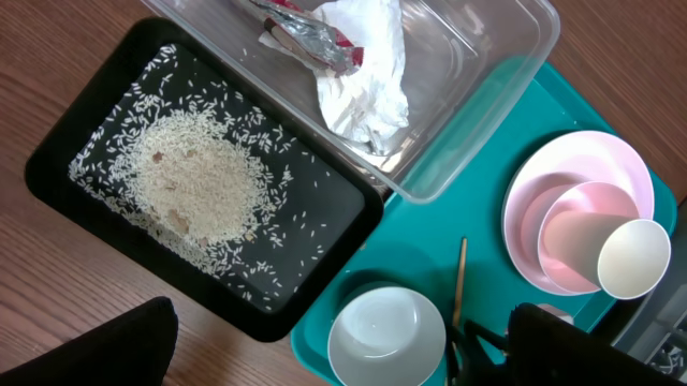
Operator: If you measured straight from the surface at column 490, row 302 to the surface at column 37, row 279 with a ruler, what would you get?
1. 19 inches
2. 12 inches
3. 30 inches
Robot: 1
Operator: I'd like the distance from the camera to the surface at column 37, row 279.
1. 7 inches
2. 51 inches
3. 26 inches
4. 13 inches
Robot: 4
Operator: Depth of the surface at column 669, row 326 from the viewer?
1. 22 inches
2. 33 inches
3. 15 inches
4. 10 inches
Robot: 3
